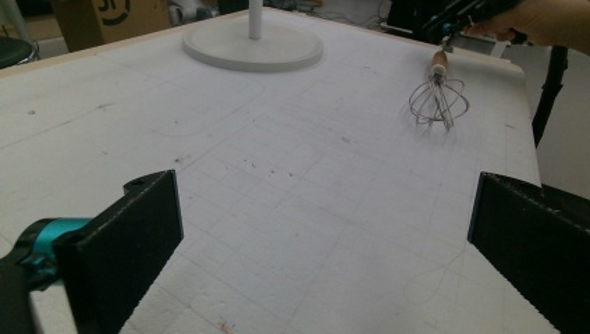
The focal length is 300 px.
**Question:** Tell me the distance between the point at x=445, y=228 and the point at x=341, y=313. Use centimetres. Round it.
**Answer:** About 10 centimetres.

**Question:** Say the depth of the point at x=93, y=309. Use centimetres. Round it.
**Answer:** About 6 centimetres.

**Question:** Say the depth of the point at x=359, y=320. Use centimetres. Round it.
**Answer:** About 15 centimetres.

**Question:** Tell me the distance from the viewpoint to the point at x=292, y=247. Use centimetres. Round it.
**Answer:** About 18 centimetres.

**Question:** If I'm looking through this camera, how far away is the point at x=436, y=85 (centimetres)? Round it.
**Answer:** About 41 centimetres.

**Question:** Identify whichever of the point at x=445, y=228 and the point at x=341, y=313 lies farther from the camera.
**Answer:** The point at x=445, y=228.

